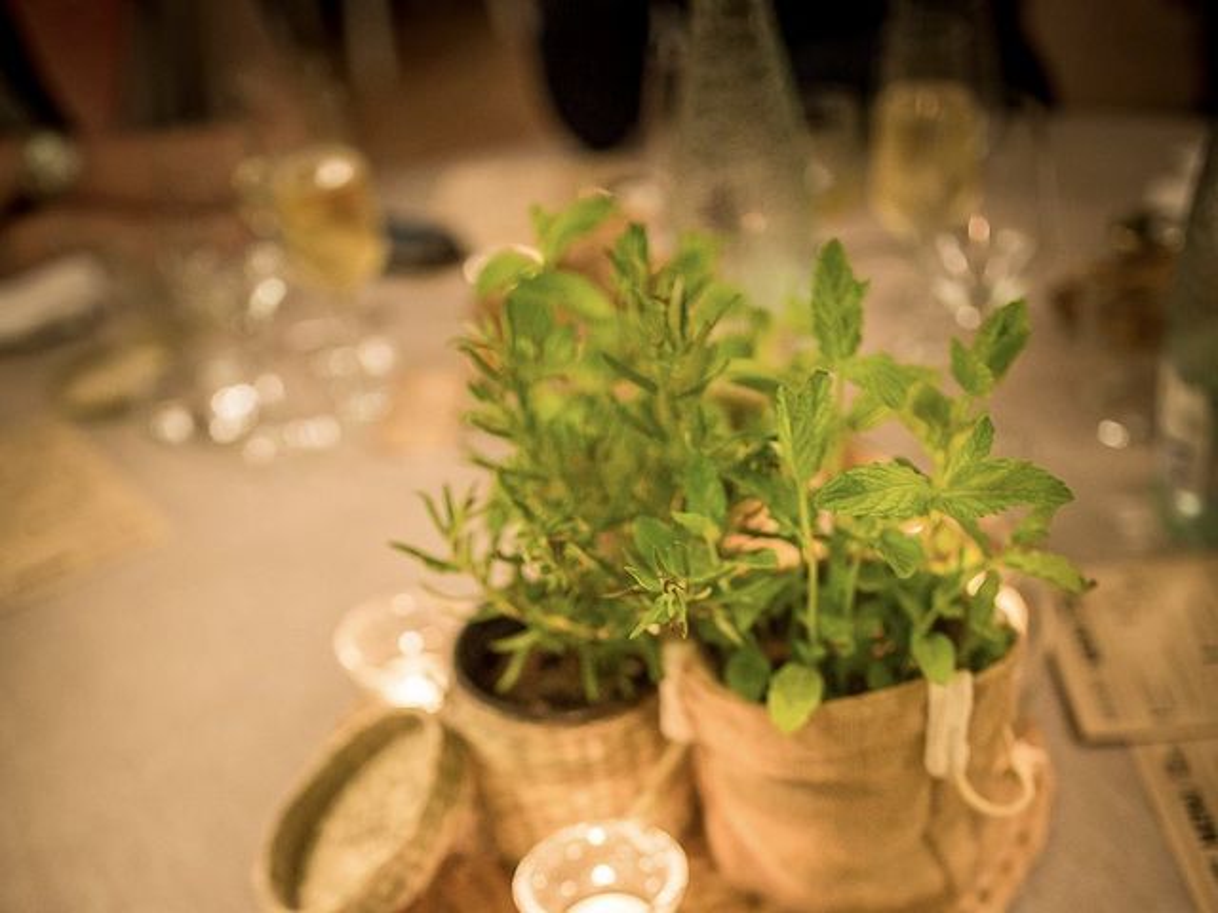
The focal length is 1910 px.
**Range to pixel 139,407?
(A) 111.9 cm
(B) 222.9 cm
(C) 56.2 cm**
(A)

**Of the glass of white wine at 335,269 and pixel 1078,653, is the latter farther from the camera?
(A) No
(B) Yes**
(A)

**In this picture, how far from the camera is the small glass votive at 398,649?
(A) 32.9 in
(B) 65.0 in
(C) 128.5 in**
(A)

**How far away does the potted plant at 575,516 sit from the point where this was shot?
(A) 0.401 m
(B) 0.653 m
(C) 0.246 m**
(B)

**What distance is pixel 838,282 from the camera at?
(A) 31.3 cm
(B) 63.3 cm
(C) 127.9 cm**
(B)

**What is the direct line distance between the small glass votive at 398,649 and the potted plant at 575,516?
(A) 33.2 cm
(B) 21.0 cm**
(B)

